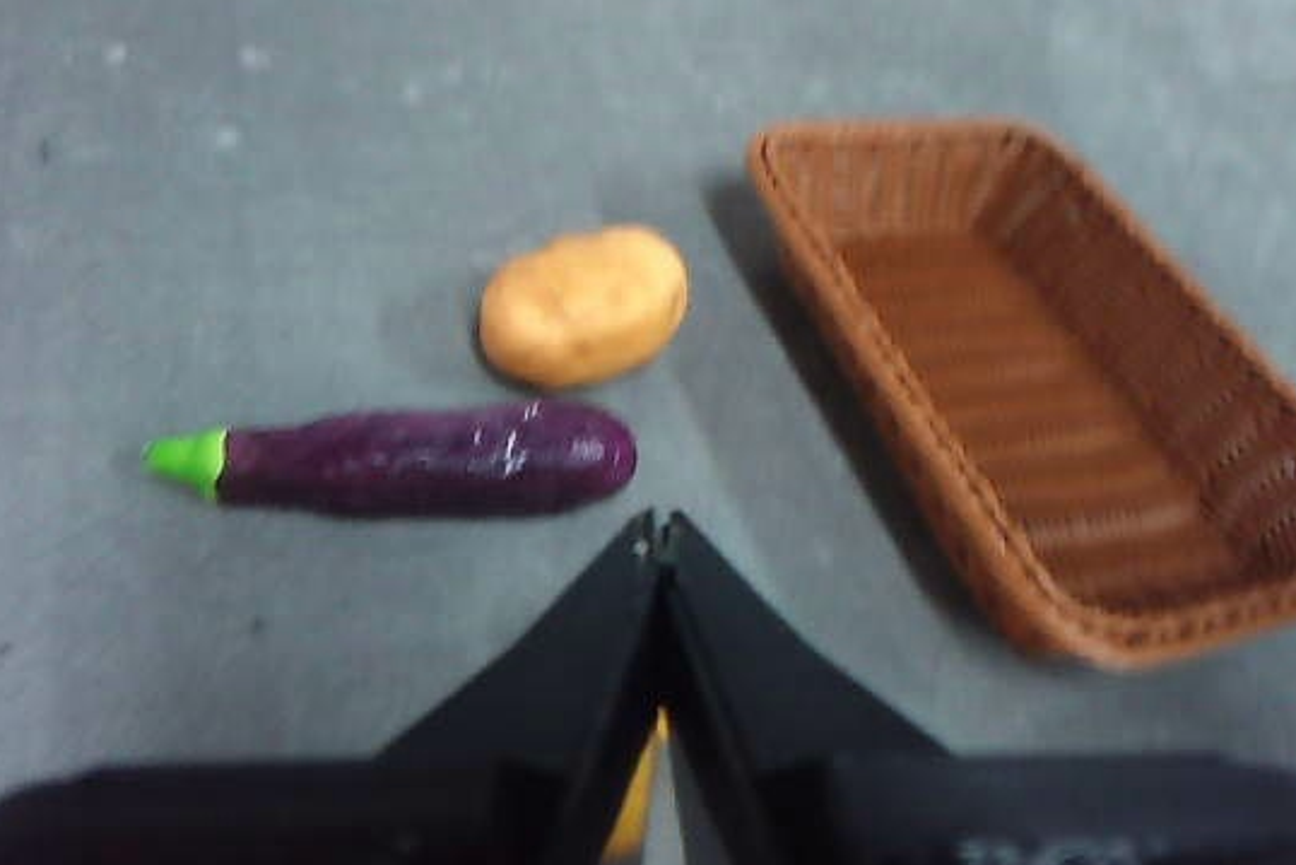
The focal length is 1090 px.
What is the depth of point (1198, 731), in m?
0.422
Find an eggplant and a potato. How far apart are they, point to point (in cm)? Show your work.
Eggplant: at (514, 456), depth ≈ 38.8 cm
Potato: at (584, 307), depth ≈ 43.0 cm
Gap in the image plane ≈ 5.8 cm
Depth gap = 43.0 - 38.8 = 4.2 cm
Straight-line distance = √(gap in the image plane² + depth gap²) = √(5.8² + 4.2²) = 7.2 cm
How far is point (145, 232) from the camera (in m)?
0.468
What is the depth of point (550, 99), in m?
0.616
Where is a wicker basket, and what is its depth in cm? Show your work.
Position in the image: (1135, 495)
Opposite edges: (791, 126), (1260, 630)
Span in the image = √((1260 - 791)² + (630 - 126)²) = 688 px
Real span ≈ 29.4 cm
Distance from the camera = focal length · real span / span in the image = 1090 · 29.4 / 688 = 46.6 cm
